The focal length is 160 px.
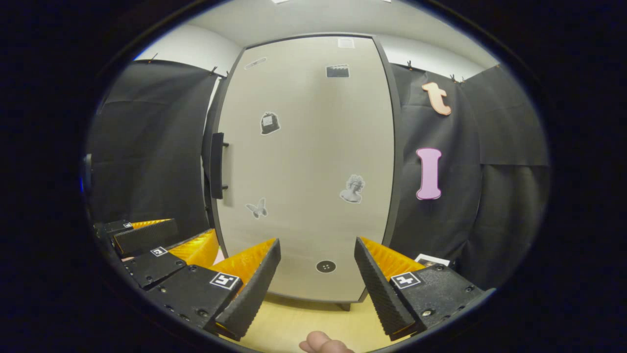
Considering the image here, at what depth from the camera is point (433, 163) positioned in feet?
2.255

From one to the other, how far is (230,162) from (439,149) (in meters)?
1.000

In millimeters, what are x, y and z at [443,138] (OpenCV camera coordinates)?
(779, -293, 696)

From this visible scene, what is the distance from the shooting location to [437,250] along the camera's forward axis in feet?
2.134

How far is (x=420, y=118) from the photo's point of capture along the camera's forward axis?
74.5 centimetres

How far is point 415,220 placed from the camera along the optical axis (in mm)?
700

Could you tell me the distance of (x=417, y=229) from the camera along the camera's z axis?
69.4 cm

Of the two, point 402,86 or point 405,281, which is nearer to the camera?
point 405,281

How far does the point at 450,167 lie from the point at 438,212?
0.307 m

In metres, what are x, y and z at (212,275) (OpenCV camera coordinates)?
(-0.061, 0.064, 0.062)

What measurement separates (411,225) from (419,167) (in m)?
0.351

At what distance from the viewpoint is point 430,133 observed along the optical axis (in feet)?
2.368

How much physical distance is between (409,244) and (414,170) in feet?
1.520

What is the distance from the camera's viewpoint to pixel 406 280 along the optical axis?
0.062m

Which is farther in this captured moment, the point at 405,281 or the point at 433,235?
the point at 433,235

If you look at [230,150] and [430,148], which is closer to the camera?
[230,150]

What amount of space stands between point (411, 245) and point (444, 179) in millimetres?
460

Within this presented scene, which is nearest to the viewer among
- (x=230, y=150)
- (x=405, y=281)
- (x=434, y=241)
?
(x=405, y=281)

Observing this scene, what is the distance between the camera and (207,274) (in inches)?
2.41

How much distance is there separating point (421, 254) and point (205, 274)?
68.8 cm

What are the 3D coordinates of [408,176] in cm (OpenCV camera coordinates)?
(48.7, -2.1, 72.8)

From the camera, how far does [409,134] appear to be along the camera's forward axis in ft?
2.476

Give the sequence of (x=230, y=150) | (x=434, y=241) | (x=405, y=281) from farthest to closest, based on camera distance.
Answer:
(x=434, y=241) > (x=230, y=150) > (x=405, y=281)
